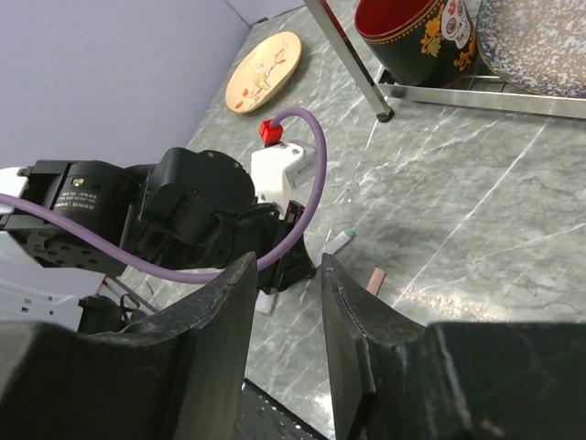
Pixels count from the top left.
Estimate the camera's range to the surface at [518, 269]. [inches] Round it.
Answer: about 12 inches
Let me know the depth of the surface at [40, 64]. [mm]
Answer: about 657 millimetres
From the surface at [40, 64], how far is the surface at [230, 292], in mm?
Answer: about 782 millimetres
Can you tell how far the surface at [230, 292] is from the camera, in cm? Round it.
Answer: about 10 centimetres
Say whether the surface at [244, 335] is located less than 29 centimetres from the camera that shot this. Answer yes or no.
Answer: yes
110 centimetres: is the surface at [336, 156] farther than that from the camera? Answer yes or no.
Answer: no
